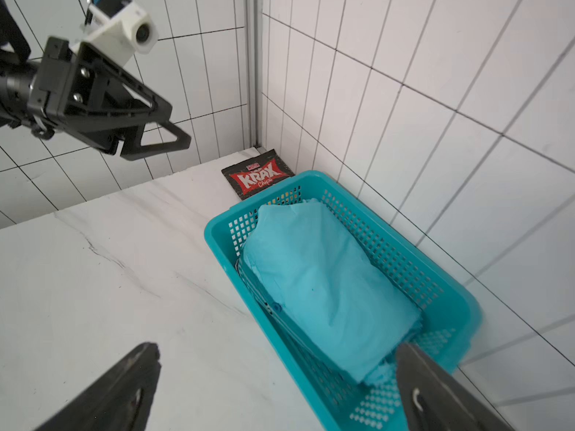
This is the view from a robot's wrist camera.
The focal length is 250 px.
camera-to-spot at x=131, y=181 distance (m): 0.634
the spot at x=348, y=333 → the spot at x=118, y=305 length (m): 0.384
the spot at x=398, y=140 depth from viewpoint (m): 0.379
the spot at x=348, y=333 camera distance (m): 0.333
d(the spot at x=476, y=90, the spot at x=555, y=188) (m): 0.121
